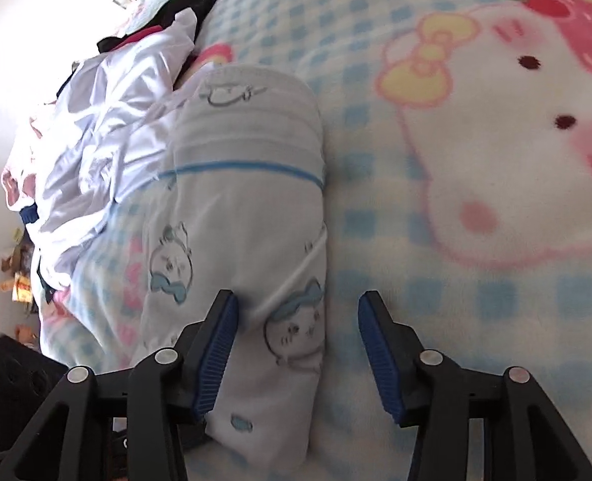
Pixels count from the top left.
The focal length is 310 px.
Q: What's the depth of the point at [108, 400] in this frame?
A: It's about 6.4 centimetres away.
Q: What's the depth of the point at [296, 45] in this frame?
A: It's about 20.6 centimetres away.
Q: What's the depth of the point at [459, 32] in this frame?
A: It's about 12.5 centimetres away.
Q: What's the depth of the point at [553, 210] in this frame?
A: It's about 8.6 centimetres away.
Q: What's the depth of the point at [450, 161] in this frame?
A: It's about 11.8 centimetres away.
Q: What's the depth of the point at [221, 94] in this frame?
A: It's about 13.4 centimetres away.
